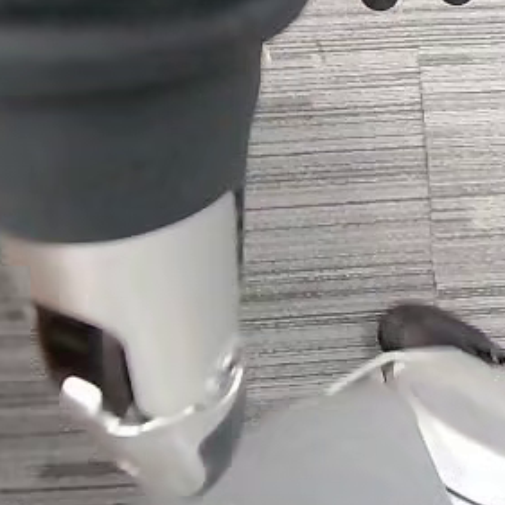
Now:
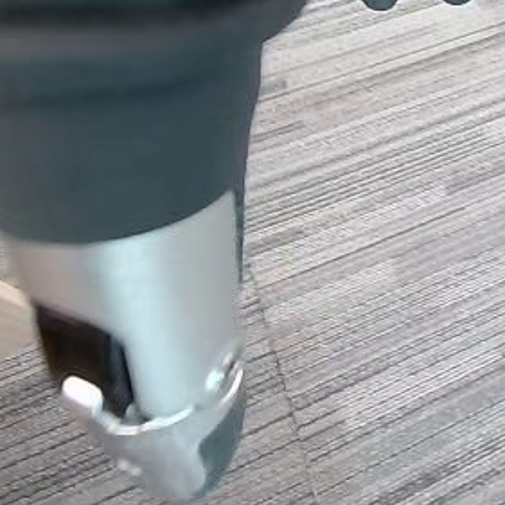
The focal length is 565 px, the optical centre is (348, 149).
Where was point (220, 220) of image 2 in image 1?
on the gripper
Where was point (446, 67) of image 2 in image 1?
out of view
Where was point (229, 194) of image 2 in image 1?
on the gripper
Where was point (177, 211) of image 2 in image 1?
on the gripper
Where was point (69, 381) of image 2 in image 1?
on the gripper
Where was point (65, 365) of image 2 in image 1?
on the gripper
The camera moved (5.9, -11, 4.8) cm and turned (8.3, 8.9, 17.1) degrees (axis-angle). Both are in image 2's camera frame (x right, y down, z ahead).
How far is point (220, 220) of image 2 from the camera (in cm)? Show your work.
In image 1: it moves with the camera, so can't triangulate
Depth: about 6.6 cm
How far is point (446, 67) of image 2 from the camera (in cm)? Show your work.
In image 1: out of view, so can't triangulate
Depth: about 67.3 cm
